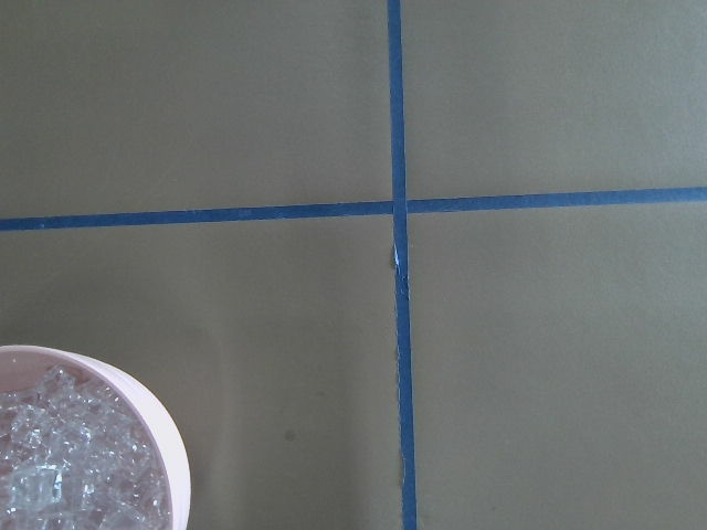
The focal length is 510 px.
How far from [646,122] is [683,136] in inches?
1.11

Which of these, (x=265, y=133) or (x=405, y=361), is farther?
(x=265, y=133)

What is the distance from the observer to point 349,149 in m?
0.40

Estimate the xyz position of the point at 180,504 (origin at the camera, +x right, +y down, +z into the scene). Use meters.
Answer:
(-0.105, 0.145, 0.307)

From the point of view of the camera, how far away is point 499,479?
0.37 metres

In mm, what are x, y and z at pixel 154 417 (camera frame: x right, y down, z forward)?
(-124, 95, 315)

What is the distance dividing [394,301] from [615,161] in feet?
0.64

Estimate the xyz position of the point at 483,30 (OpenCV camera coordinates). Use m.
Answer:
(0.100, -0.182, 0.399)

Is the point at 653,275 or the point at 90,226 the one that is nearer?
the point at 653,275

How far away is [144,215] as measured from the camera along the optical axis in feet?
1.34

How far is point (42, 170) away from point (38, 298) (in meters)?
0.11

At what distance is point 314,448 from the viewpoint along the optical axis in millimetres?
381

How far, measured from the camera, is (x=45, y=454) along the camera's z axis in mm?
353

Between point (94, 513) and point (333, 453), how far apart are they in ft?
0.55

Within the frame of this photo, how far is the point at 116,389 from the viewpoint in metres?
0.30

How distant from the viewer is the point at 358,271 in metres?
0.39

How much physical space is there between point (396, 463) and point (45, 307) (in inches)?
11.91

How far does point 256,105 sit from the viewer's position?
0.41m

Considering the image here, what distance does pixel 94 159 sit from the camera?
0.42 m

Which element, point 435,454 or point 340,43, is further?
point 340,43

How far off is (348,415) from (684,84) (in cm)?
35.3
